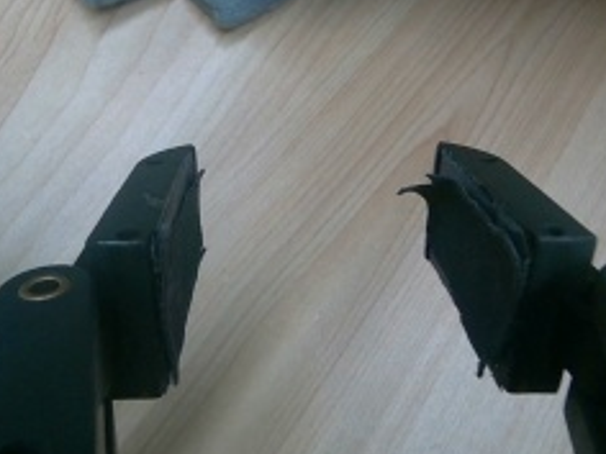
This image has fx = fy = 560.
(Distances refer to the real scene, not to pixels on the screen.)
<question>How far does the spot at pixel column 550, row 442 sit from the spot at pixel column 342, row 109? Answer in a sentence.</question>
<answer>The spot at pixel column 342, row 109 and the spot at pixel column 550, row 442 are 124 millimetres apart.</answer>
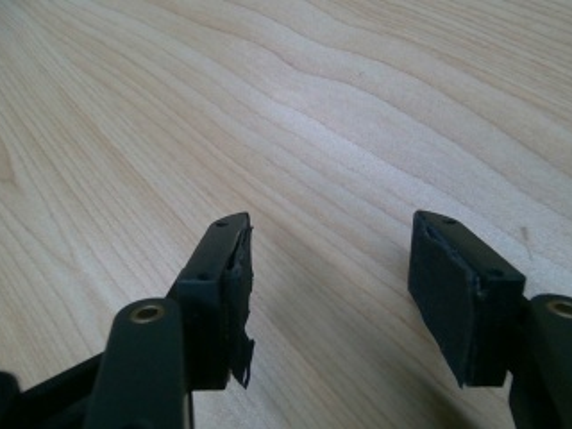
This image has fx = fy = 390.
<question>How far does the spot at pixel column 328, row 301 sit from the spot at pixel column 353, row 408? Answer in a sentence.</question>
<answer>The spot at pixel column 353, row 408 and the spot at pixel column 328, row 301 are 28 millimetres apart.</answer>
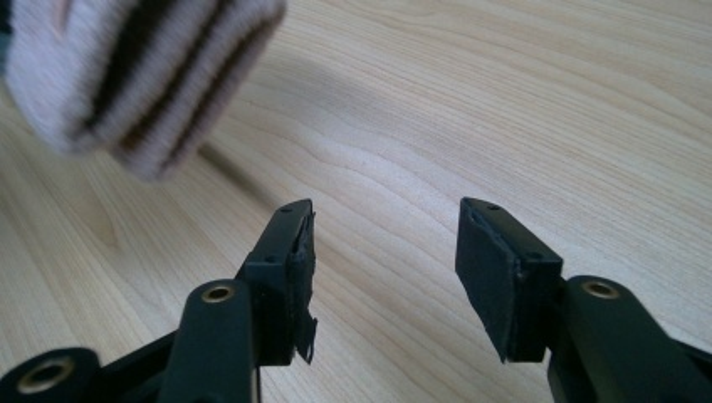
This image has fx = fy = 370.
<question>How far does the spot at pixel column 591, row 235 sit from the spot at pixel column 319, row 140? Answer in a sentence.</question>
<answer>The spot at pixel column 319, row 140 and the spot at pixel column 591, row 235 are 138 millimetres apart.</answer>
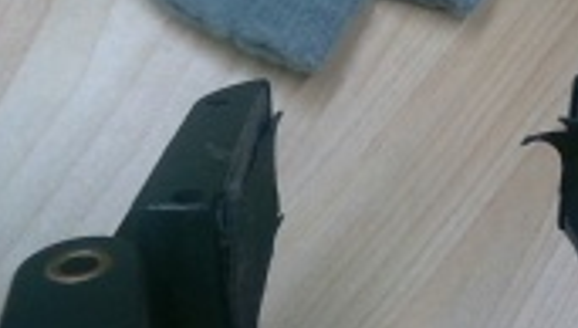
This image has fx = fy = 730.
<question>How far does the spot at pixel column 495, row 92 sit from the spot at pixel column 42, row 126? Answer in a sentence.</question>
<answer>The spot at pixel column 42, row 126 and the spot at pixel column 495, row 92 are 116 millimetres apart.</answer>
